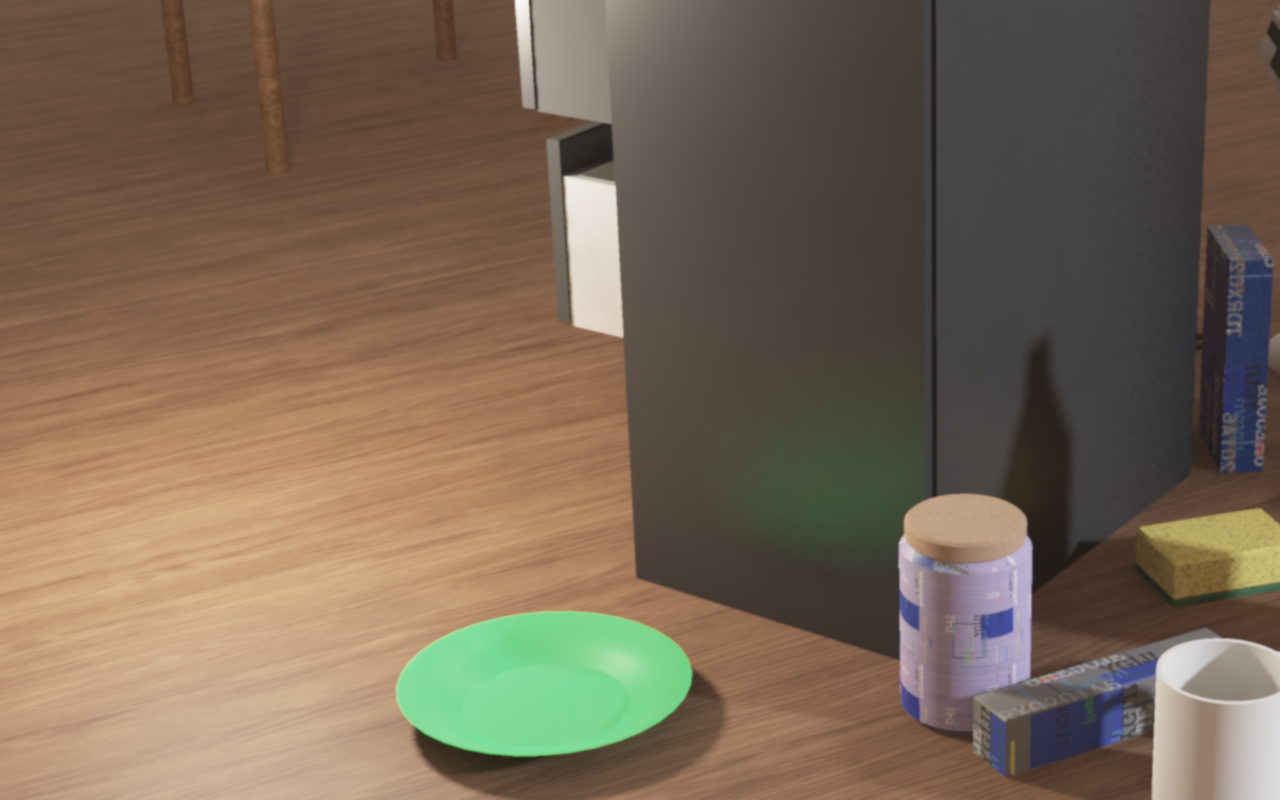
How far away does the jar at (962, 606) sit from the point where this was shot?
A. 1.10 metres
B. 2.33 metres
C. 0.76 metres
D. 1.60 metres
D

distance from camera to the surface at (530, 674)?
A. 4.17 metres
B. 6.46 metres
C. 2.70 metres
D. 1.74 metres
D

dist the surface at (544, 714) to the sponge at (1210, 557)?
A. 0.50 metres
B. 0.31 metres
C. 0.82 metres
A

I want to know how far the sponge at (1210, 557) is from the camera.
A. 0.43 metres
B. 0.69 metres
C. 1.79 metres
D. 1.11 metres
C

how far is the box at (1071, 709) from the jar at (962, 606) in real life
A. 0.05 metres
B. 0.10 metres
B

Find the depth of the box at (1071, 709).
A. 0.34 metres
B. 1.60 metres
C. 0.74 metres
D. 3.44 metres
B

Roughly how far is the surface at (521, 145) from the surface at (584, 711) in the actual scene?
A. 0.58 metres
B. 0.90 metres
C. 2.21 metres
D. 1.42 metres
D

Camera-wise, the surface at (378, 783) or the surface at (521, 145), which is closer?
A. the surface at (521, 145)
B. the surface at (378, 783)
B

